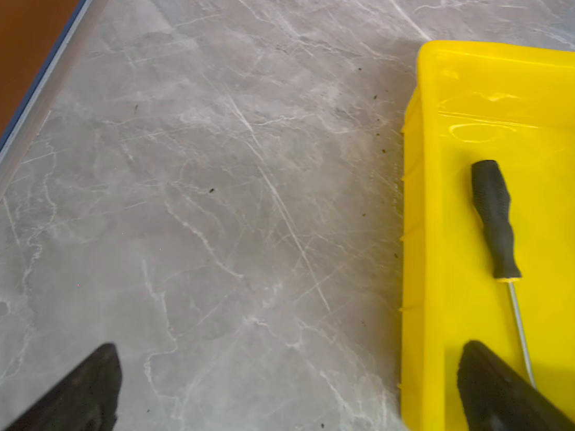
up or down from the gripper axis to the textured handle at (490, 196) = Down.
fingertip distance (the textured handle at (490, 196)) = 0.21 metres.
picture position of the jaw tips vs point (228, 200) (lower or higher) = Lower.
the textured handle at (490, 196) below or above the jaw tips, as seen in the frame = Above.
